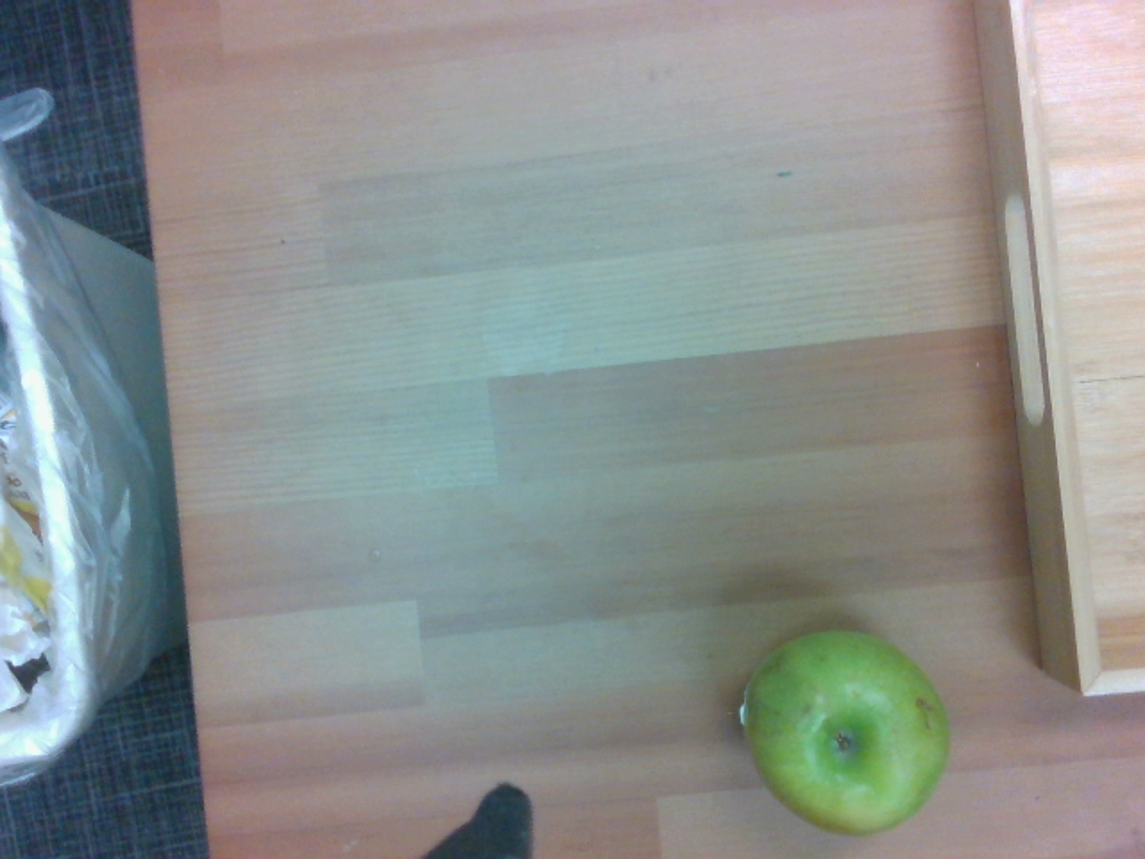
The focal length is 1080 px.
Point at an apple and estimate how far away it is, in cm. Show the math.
Position in the image: (845, 720)
Endpoints: (778, 798), (913, 662)
Apparent size = sqrt((913 - 778)^2 + (798 - 662)^2) = 192 px
Physical size ≈ 6.4 cm
Distance from the camera = focal length * physical size / apparent size = 1080 * 6.4 / 192 = 36.0 cm
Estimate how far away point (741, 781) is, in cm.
40.4
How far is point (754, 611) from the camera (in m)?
0.406
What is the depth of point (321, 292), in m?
0.413
